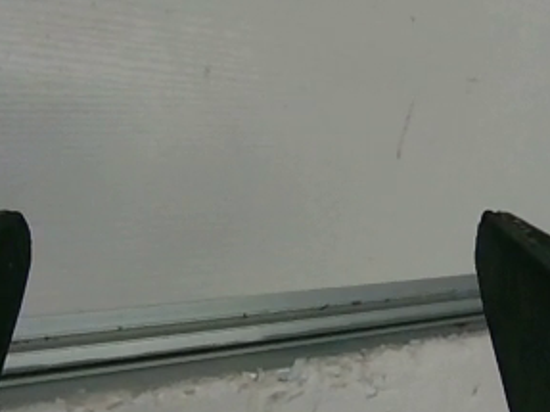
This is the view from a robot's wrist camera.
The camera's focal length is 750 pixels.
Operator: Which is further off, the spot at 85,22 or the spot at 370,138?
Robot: the spot at 370,138
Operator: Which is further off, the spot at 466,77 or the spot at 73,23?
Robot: the spot at 466,77
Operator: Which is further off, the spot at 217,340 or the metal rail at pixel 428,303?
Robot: the metal rail at pixel 428,303
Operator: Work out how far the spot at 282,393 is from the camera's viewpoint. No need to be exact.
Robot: 398mm
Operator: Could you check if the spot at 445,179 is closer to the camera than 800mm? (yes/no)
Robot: yes
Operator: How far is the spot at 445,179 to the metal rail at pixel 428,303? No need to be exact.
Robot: 79mm
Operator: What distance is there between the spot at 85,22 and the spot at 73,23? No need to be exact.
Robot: 4mm
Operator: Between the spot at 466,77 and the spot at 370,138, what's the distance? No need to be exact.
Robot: 61mm
